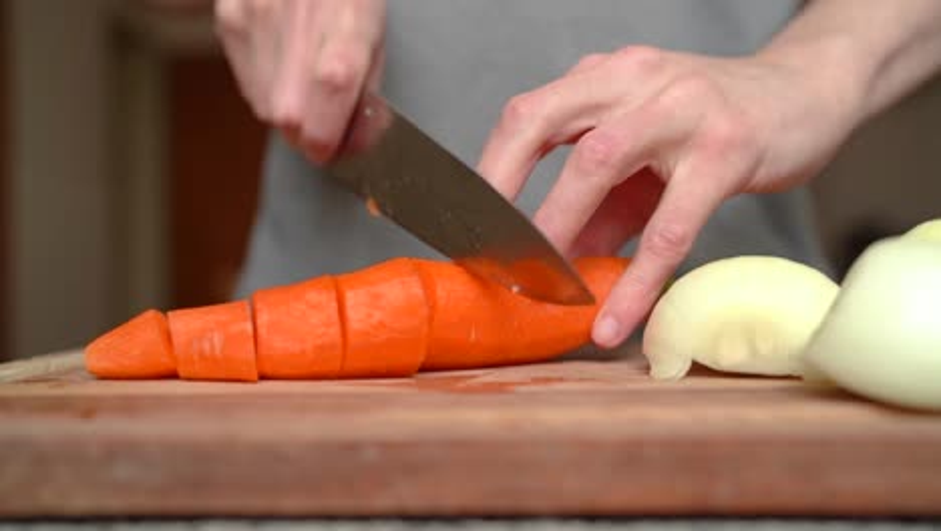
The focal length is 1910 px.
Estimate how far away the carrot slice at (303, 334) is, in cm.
56.7
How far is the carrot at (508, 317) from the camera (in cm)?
59.7
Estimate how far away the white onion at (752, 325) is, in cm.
55.8
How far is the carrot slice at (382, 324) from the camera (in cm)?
57.4
